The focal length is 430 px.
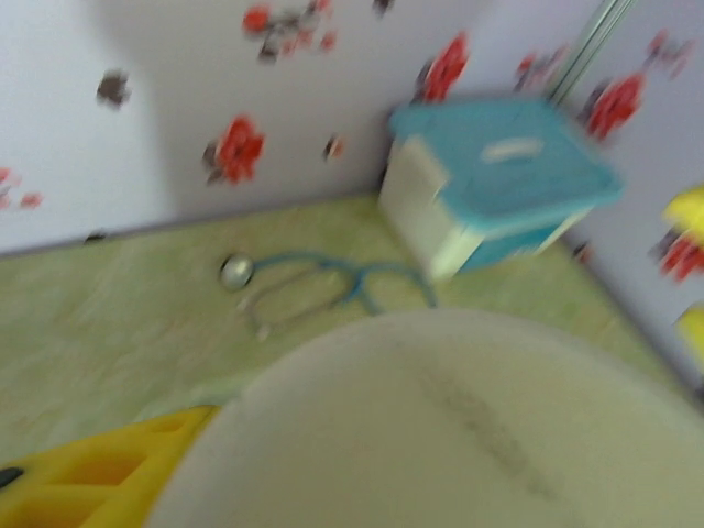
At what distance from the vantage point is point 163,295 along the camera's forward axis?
22.61 inches

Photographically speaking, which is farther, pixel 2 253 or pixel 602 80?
pixel 602 80

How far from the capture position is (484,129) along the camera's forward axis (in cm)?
66.8

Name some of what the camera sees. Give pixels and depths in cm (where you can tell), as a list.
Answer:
- flowered walls (220, 88): 51.8 cm
- teal stethoscope (355, 285): 65.5 cm
- light-blue lid (495, 182): 59.4 cm
- whitish bottle (440, 429)
- green table (99, 330): 52.7 cm

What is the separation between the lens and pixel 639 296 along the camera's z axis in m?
0.782

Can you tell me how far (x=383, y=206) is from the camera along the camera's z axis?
75.0cm

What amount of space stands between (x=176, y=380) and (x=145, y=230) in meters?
0.245

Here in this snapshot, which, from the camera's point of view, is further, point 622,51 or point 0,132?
point 622,51

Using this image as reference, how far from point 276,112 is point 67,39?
0.797 ft

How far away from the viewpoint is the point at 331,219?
0.726m

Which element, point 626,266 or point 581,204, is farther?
point 626,266

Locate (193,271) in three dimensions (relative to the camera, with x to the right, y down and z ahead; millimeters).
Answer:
(-224, 11, 607)

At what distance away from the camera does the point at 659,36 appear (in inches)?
25.99

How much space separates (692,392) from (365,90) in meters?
0.735

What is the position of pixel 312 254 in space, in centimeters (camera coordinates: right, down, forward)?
(-6.1, -1.4, 67.3)

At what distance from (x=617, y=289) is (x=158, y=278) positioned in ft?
2.625

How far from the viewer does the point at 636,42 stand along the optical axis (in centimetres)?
68.8

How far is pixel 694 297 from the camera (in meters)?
0.704
